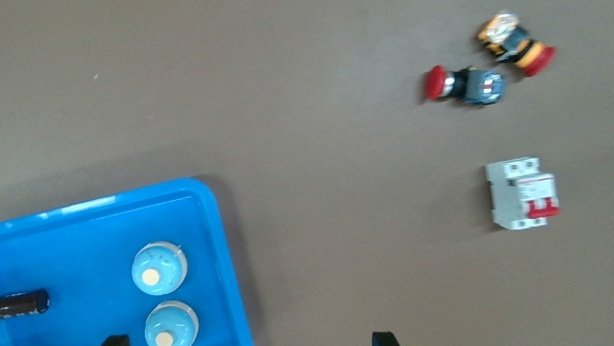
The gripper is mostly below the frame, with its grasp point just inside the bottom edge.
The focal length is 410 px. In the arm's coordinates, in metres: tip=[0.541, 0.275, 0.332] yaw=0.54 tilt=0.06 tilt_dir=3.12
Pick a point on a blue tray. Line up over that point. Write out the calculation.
Blue tray: at (75, 251)
Spot straight below the gripper: (280, 217)
Error right in the image ≈ -0.257 m
Error up in the image ≈ -0.041 m
Image right, in the arm's axes = (cos(yaw), sin(yaw)) = (cos(0.54), sin(0.54)) = (0.858, 0.514)
Image up, in the arm's axes = (-sin(yaw), cos(yaw)) = (-0.514, 0.858)
Move = error right * image right + error up * image up = -0.257 * (0.858, 0.514) + (-0.041) * (-0.514, 0.858) = (-0.199, -0.167) m
New position = tip + move = (0.541, 0.275) + (-0.199, -0.167) = (0.342, 0.108) m
Distance to move = sqrt((-0.199)^2 + (-0.167)^2) = 0.260 m
Lined up already (within 0.02 m)? 0.260 >= 0.02, so no
